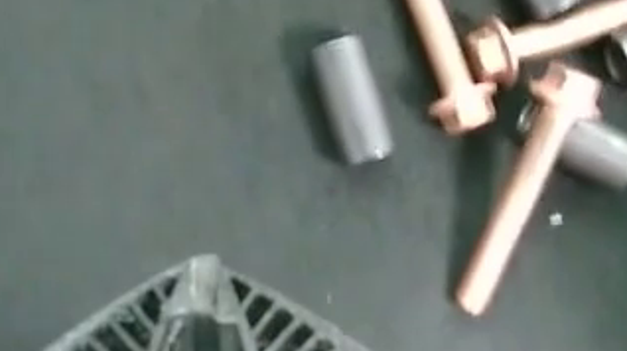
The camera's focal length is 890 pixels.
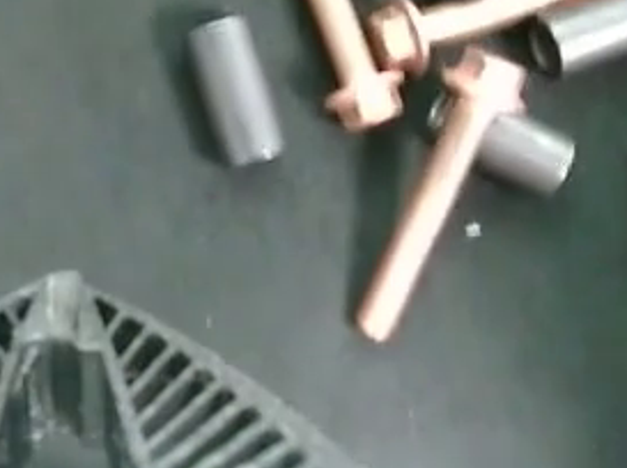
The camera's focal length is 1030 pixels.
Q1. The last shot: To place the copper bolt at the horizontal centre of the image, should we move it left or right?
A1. left

